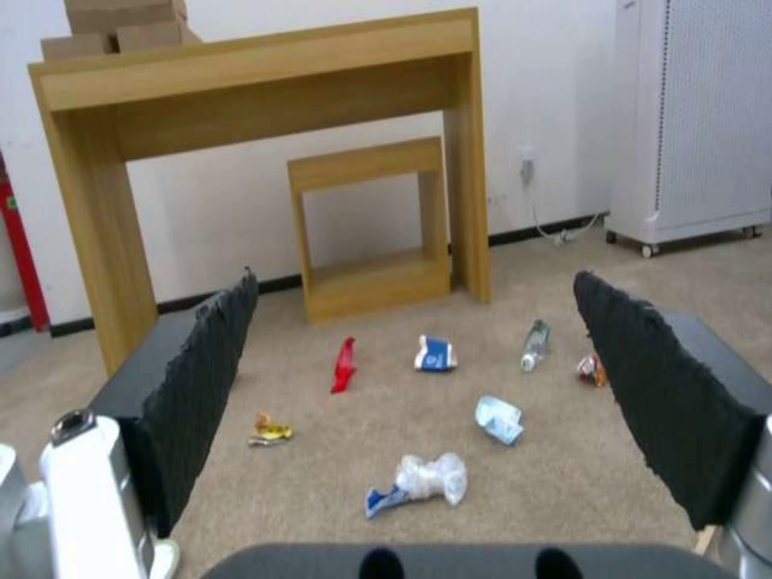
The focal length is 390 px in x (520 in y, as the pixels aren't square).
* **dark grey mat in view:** false
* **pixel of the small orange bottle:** small orange bottle not visible
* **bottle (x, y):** (534, 346)
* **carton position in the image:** (436, 353)
